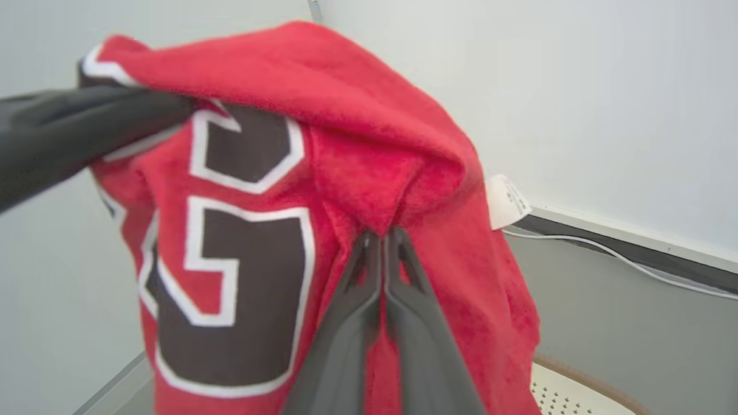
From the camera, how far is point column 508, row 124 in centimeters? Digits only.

62.4

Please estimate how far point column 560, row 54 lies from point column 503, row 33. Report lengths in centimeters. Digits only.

9.0

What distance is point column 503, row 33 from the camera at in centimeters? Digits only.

54.2

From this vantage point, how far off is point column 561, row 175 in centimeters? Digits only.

60.2

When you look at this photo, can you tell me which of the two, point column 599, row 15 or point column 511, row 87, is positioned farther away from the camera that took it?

point column 511, row 87

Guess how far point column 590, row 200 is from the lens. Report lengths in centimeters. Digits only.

58.7

